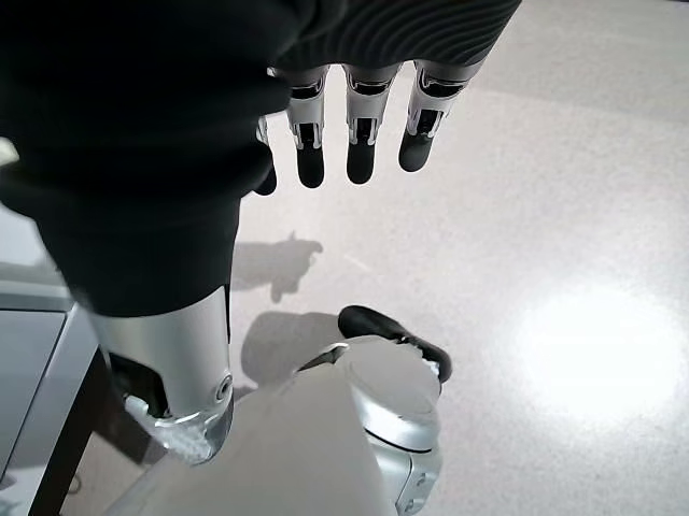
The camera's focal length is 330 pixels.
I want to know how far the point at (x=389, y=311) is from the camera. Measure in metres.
0.648 metres
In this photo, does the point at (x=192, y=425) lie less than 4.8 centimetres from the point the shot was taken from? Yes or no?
no
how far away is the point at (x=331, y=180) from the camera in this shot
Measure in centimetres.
74.5 centimetres
